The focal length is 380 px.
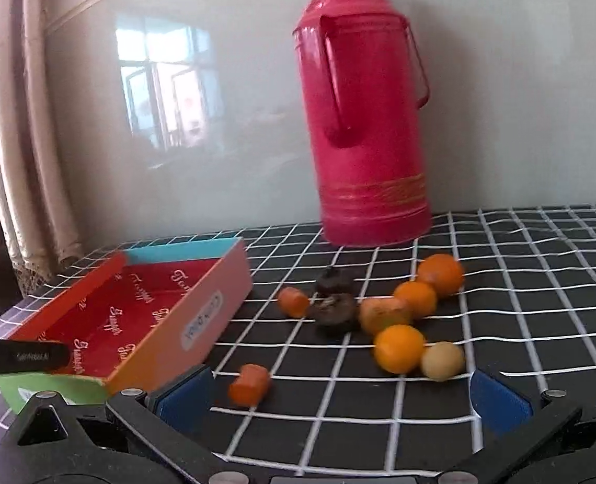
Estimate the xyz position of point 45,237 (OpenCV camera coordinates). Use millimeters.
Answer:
(-531, -22, 698)

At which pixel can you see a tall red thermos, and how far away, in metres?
[365, 123], 0.419 metres

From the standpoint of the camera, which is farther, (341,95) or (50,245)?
(50,245)

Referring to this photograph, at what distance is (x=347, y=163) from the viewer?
0.445 m

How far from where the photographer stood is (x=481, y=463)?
2.14 inches

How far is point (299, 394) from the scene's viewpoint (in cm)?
23.7

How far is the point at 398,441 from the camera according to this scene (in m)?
0.183

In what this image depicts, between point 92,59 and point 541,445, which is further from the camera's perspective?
point 92,59

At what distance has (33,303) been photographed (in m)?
0.508

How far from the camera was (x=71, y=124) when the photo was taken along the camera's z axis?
727 millimetres

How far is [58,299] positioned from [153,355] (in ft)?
0.580

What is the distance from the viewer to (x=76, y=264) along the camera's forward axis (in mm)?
646

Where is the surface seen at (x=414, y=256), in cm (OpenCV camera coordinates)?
(12.6, 1.5, 41.2)

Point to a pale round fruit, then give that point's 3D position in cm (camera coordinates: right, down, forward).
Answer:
(442, 360), at (8.6, 7.1, 21.5)

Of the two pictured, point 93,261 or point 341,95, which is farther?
point 93,261

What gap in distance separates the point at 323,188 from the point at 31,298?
0.499 meters

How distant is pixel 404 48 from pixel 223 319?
1.180ft

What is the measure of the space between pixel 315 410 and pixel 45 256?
719 millimetres

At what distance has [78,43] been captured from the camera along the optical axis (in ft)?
2.185
